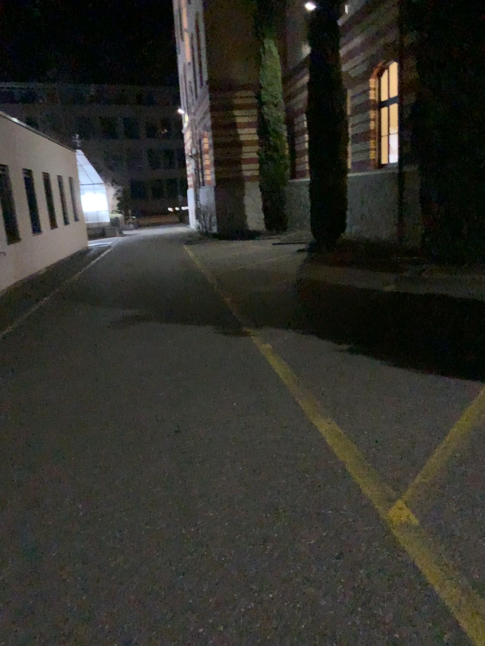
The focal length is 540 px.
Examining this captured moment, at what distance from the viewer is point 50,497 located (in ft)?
9.70

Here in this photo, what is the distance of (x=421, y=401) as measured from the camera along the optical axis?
149 inches

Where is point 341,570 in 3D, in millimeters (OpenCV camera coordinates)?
(405, 1037, 2188)

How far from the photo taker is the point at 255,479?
2.94m

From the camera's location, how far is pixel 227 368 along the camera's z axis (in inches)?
192

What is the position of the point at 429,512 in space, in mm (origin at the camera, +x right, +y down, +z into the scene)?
(874, 914, 2500)

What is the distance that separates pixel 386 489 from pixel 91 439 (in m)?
1.98

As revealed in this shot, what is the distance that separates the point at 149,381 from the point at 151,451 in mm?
1384

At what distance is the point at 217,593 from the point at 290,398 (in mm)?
2041

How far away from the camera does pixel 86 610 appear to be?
209cm

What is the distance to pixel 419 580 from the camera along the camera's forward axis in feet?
6.78

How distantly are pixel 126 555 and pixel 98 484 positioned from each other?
71 centimetres

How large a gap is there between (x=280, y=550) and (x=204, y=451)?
42.2 inches

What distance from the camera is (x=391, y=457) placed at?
3.05 metres

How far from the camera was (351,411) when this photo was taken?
147 inches

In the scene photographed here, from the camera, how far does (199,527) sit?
8.40ft

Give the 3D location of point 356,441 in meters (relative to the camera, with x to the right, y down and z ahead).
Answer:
(0.70, 0.77, 3.27)
